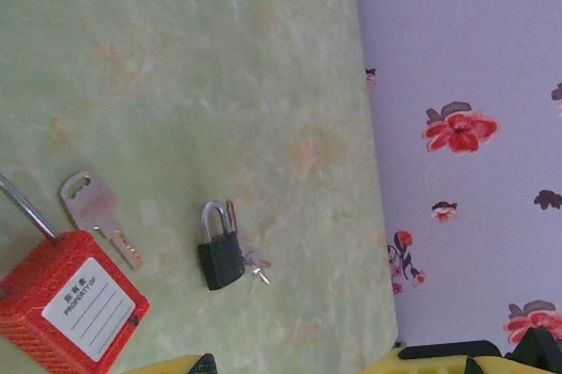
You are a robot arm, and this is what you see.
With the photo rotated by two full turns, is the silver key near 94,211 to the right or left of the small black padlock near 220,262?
left

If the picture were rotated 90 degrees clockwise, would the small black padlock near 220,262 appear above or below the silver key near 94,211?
below

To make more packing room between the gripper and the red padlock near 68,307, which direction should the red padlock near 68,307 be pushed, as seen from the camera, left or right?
left

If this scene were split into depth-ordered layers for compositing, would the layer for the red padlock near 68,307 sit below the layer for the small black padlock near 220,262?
no

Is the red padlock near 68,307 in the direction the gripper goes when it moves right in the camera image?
no

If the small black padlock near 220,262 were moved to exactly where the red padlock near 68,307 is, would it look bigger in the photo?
yes

